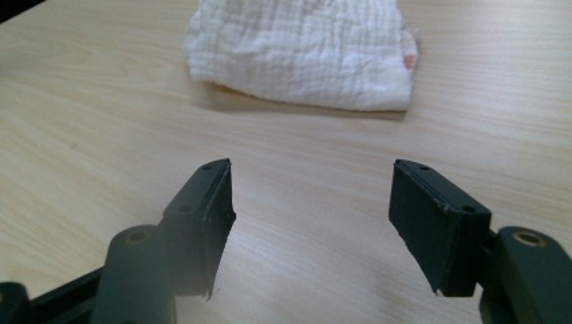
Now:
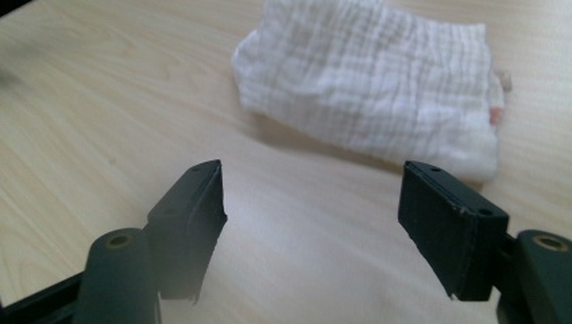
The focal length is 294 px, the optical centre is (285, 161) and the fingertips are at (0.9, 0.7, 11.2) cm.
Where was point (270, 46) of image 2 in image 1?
[209, 16]
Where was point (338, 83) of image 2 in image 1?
[272, 42]
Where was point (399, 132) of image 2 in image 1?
[328, 76]
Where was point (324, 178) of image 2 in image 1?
[270, 127]
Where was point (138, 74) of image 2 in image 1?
[96, 75]
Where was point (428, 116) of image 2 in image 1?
[351, 61]
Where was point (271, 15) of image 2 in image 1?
out of view
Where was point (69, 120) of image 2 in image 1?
[28, 120]
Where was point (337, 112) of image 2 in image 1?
[274, 66]
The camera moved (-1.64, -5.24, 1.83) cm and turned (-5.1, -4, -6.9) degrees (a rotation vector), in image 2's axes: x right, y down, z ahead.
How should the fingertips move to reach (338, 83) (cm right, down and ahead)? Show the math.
In image 1: (272, 42)
Lens distortion: small
Without the rotation = (272, 42) rotated by (5.1, 4, 6.9) degrees = (309, 11)
Parallax in y = 11 − 83 = -72 px
Pixels from centre = 11 − 161 = -150 px
Depth = (focal length × move down − pixels from centre × move ahead) ÷ parallax = (294 × (-5.24) − (-150) × 1.83) ÷ (-72) = (-1540.56 − (-274.5)) ÷ (-72) = -1266.06 ÷ (-72) = 17.6 cm
Right of the camera = (x − centre x) × depth ÷ focal length = (338 − 285) × 17.6 ÷ 294 = 3.2 cm
Down from the camera = (y − centre y) × depth ÷ focal length = (83 − 161) × 17.6 ÷ 294 = -4.7 cm
From the fingertips = (right, down, depth) − fingertips = (3.2, -4.7, 17.6) − (0.9, 0.7, 11.2) = (2.3, -5.4, 6.4) cm
Would the fingertips close on that exact spot? no
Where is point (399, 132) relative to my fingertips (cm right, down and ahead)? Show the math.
In image 1: (328, 76)
Lens distortion: small
Without the rotation = (328, 76) rotated by (5.1, 4, 6.9) degrees = (363, 53)
Parallax in y = 53 − 132 = -79 px
Pixels from centre = 53 − 161 = -108 px
Depth = (focal length × move down − pixels from centre × move ahead) ÷ parallax = (294 × (-5.24) − (-108) × 1.83) ÷ (-79) = (-1540.56 − (-197.64)) ÷ (-79) = -1342.92 ÷ (-79) = 17.0 cm
Right of the camera = (x − centre x) × depth ÷ focal length = (399 − 285) × 17.0 ÷ 294 = 6.6 cm
Down from the camera = (y − centre y) × depth ÷ focal length = (132 − 161) × 17.0 ÷ 294 = -1.7 cm
From the fingertips = (right, down, depth) − fingertips = (6.6, -1.7, 17.0) − (0.9, 0.7, 11.2) = (5.7, -2.4, 5.8) cm
Would the fingertips close on that exact spot? no
